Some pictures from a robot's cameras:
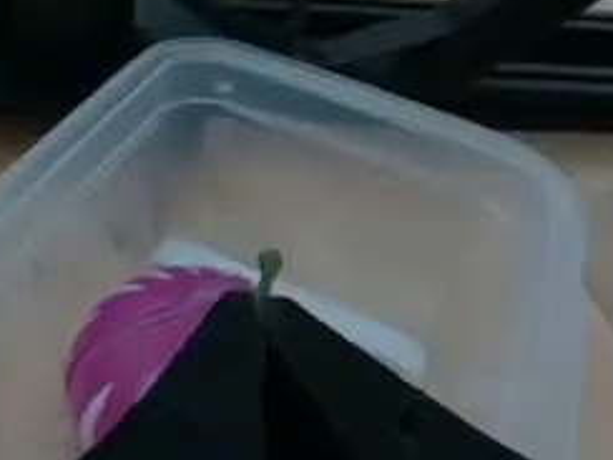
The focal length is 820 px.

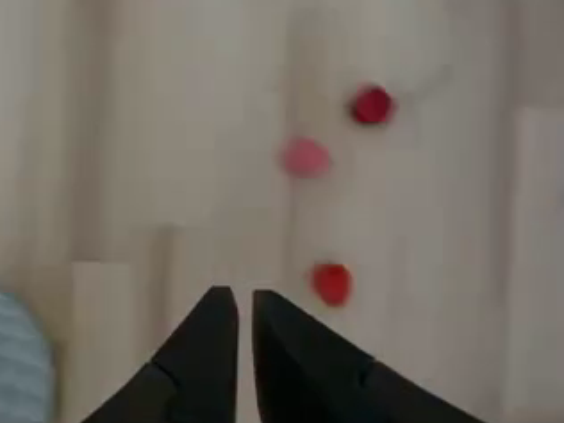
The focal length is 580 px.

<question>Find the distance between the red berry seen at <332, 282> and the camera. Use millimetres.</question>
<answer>369 mm</answer>
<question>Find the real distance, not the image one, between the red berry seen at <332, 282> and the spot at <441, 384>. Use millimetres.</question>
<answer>94 mm</answer>
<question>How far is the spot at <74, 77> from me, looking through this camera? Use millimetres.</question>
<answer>356 mm</answer>
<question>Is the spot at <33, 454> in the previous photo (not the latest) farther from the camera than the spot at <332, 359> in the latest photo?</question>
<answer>yes</answer>
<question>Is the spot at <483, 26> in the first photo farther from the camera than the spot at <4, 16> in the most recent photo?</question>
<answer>no</answer>
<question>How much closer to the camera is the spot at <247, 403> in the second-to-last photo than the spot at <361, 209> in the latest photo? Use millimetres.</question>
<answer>299 mm</answer>
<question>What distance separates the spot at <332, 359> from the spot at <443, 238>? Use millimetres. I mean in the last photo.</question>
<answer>316 mm</answer>
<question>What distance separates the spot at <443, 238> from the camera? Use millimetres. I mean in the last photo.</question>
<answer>379 mm</answer>
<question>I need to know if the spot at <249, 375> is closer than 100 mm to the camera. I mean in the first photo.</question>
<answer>yes</answer>
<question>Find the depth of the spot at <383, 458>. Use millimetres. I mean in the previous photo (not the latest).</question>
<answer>66 mm</answer>
